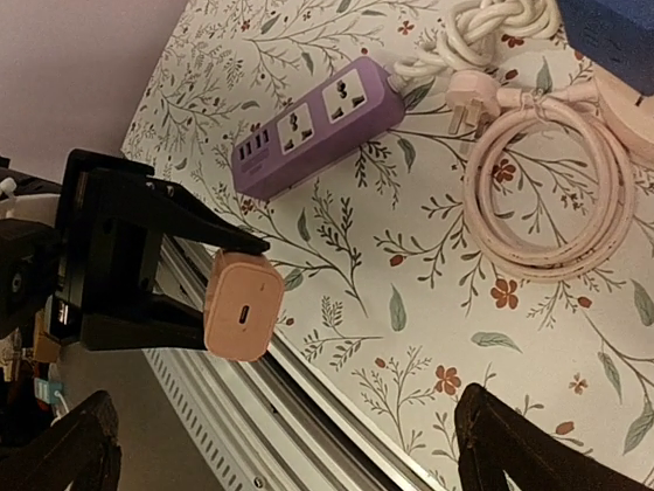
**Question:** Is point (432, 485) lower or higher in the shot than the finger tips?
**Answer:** lower

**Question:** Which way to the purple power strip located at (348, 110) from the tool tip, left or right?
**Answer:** right

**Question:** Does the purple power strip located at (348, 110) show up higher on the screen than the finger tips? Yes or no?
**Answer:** yes

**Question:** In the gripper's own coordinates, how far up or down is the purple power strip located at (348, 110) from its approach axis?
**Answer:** up: 3.6 centimetres

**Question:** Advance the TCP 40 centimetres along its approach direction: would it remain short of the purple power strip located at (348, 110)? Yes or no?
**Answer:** no

